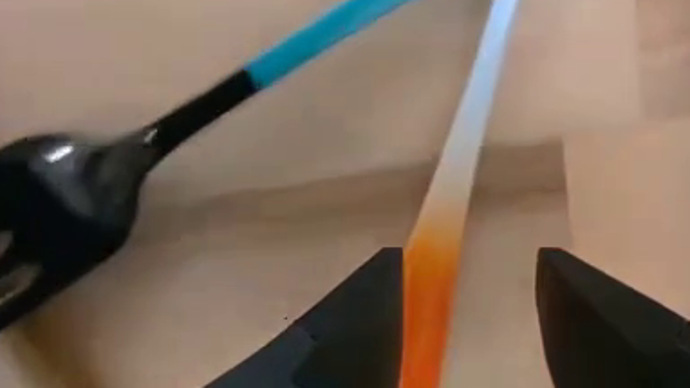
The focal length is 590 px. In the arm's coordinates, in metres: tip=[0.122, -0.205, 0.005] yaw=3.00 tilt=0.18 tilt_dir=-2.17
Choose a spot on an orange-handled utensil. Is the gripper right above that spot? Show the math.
Orange-handled utensil: at (450, 201)
Where the gripper would land: (469, 248)
Offset right in the picture ~ -0.005 m
Offset up in the picture ~ 0.011 m
Picture right, in the arm's axes = (cos(yaw), sin(yaw)) = (cos(3.00), sin(3.00)) = (-0.990, 0.141)
Picture up, in the arm's axes = (-sin(yaw), cos(yaw)) = (-0.141, -0.990)
Move = offset right * picture right + offset up * picture up = -0.005 * (-0.990, 0.141) + 0.011 * (-0.141, -0.990) = (0.003, -0.012) m
New position = tip + move = (0.122, -0.205) + (0.003, -0.012) = (0.125, -0.217) m
Distance to move = sqrt(0.003**2 + (-0.012)**2) = 0.012 m
Lined up (within 0.02 m)? 0.012 < 0.02, so yes
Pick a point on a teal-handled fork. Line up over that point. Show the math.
Teal-handled fork: at (125, 166)
Where the gripper would land: (469, 248)
Offset right in the picture ~ -0.068 m
Offset up in the picture ~ 0.021 m
Picture right, in the arm's axes = (cos(yaw), sin(yaw)) = (cos(3.00), sin(3.00)) = (-0.990, 0.141)
Picture up, in the arm's axes = (-sin(yaw), cos(yaw)) = (-0.141, -0.990)
Move = offset right * picture right + offset up * picture up = -0.068 * (-0.990, 0.141) + 0.021 * (-0.141, -0.990) = (0.064, -0.030) m
New position = tip + move = (0.122, -0.205) + (0.064, -0.030) = (0.186, -0.235) m
Distance to move = sqrt(0.064**2 + (-0.030)**2) = 0.071 m
Lined up to begin with (within 0.02 m)? 0.071 >= 0.02, so no
